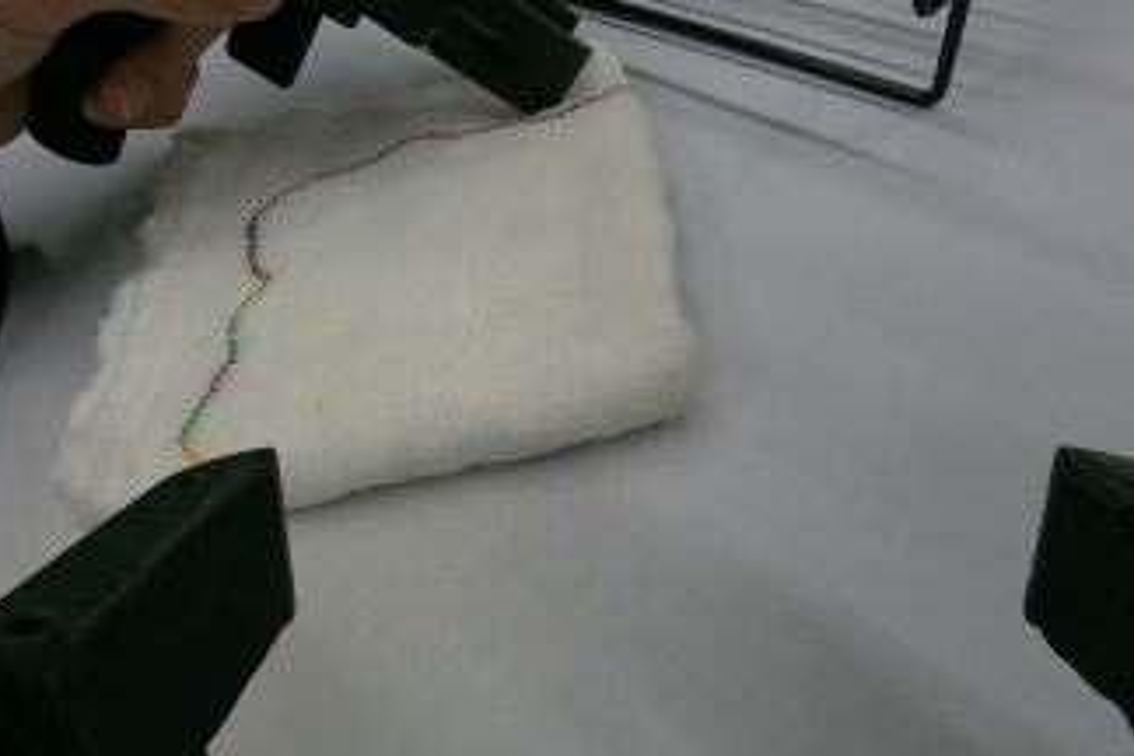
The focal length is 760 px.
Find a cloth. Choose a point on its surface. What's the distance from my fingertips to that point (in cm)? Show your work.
Where the fingertips would meet: at (646, 464), depth ≈ 11.2 cm
Cloth: at (393, 313), depth ≈ 17.2 cm
Forward = object depth − fingertip depth = 17.2 − 11.2 = 6.0 cm
Right of the fingertips ≈ -5.2 cm
Down from the fingertips ≈ -3.1 cm
Total distance = √(forward² + right² + down²) = √(6.0² + (-5.2)² + (-3.1)²) = 8.5 cm
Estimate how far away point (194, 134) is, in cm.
23.3
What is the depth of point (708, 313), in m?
0.180
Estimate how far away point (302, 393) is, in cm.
16.3
